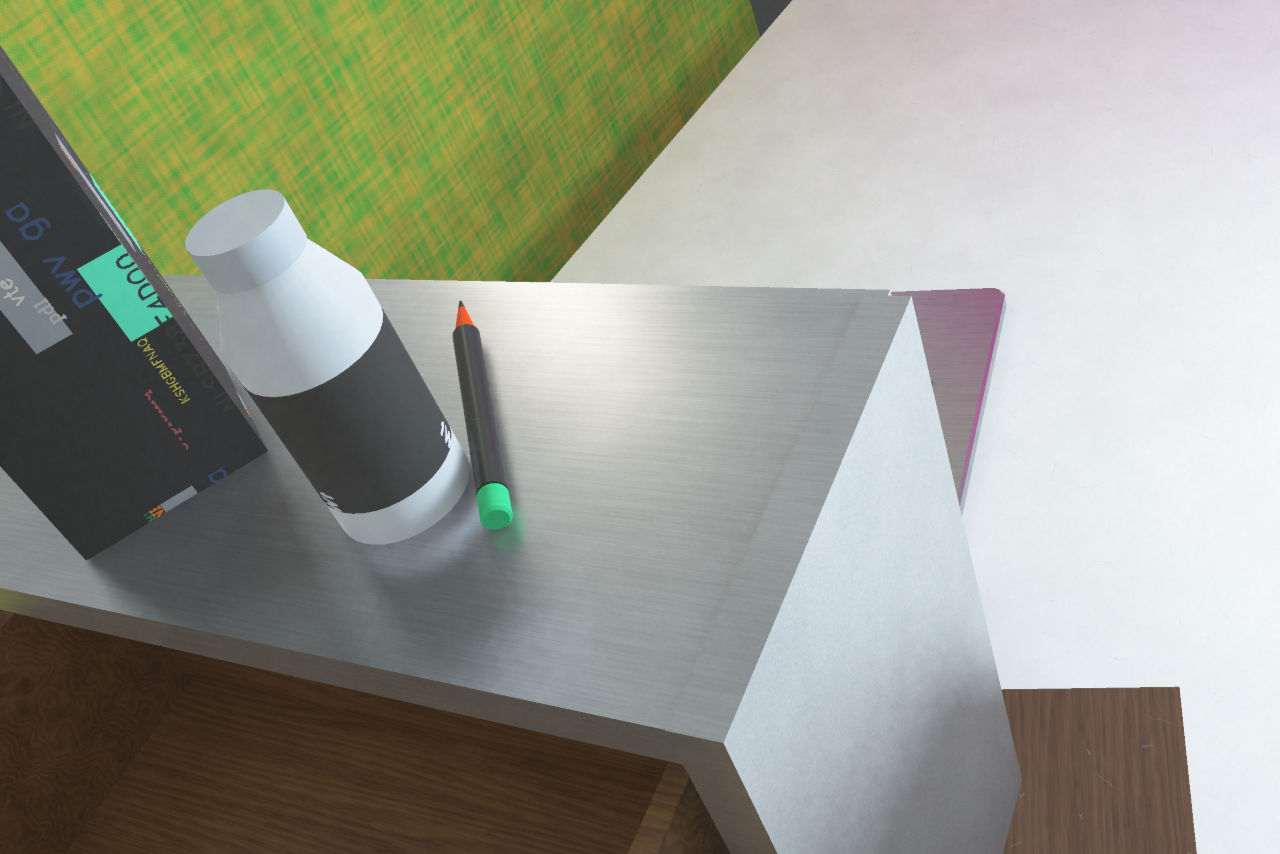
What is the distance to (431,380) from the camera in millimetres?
471

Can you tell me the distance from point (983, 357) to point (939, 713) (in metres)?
0.36

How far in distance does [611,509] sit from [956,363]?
0.46 metres

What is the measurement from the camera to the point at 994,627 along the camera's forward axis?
0.67 meters

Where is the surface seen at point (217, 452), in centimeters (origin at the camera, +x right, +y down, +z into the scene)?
(-14.9, 0.9, 46.1)

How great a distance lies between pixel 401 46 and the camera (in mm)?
1049

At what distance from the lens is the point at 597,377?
442mm

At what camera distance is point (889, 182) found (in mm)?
985

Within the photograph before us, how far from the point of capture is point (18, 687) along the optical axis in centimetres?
52.3

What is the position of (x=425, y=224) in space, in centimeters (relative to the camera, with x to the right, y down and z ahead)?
(-18.1, -17.1, 110.3)

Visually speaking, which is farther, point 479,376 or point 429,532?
point 479,376

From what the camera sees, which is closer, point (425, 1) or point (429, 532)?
point (429, 532)

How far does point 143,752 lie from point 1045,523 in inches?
18.43

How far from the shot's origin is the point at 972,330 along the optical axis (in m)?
0.82

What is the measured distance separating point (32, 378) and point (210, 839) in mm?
214

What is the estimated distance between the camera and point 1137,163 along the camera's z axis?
2.980 feet

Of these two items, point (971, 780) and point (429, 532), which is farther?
point (971, 780)
